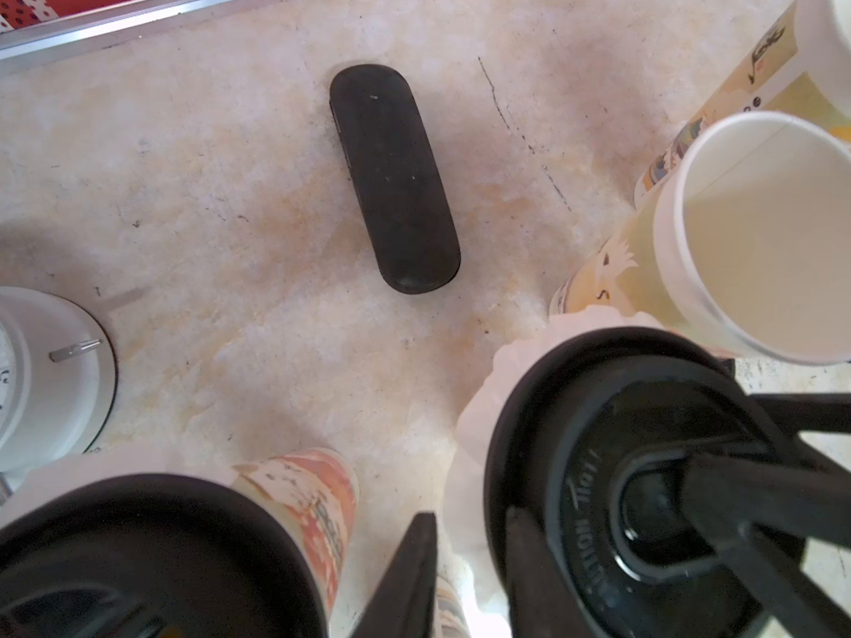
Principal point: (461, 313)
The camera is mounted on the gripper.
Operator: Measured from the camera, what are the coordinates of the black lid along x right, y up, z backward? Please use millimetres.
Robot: (38, -34, -94)
